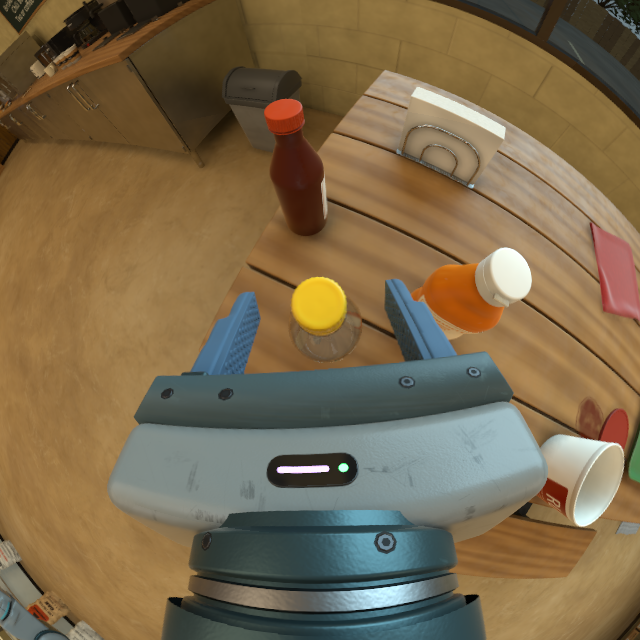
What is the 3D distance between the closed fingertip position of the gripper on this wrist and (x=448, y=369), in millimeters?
102

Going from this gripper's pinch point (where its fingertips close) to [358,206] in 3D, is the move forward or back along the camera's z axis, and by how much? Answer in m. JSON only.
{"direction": "forward", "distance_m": 0.229}

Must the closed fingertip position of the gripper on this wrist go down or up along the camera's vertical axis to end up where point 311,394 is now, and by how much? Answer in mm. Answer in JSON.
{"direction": "down", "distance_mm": 32}

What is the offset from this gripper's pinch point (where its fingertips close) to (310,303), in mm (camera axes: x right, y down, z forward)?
(-6, 3, -15)

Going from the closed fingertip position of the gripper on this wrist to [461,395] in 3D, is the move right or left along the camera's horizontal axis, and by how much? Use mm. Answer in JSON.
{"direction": "right", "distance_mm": 37}

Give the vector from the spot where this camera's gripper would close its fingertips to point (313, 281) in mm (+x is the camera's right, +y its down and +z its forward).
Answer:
(-4, -9, -13)

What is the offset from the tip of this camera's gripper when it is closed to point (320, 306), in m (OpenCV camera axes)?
(0.000, 0.005, -0.016)

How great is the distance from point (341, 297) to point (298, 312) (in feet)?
0.081

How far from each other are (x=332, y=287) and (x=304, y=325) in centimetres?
2.6

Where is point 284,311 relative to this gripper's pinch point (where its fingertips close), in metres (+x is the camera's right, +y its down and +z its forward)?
(-0.049, 0.000, 0.211)

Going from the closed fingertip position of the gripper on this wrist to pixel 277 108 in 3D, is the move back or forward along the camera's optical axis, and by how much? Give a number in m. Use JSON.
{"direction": "forward", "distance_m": 0.024}

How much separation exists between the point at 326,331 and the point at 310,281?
1.15 inches

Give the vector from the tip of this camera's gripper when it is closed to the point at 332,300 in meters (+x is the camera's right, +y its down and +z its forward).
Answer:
(0.006, 0.002, -0.015)

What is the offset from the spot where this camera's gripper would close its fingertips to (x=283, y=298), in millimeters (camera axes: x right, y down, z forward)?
(-51, -18, 214)

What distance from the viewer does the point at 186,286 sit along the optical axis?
1206 mm

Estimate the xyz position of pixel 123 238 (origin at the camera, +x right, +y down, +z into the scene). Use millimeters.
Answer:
(-1175, -487, 1290)

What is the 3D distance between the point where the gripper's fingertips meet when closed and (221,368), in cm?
7.9

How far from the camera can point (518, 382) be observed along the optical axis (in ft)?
1.099

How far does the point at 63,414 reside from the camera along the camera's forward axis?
3.768ft

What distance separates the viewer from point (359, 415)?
0.063m
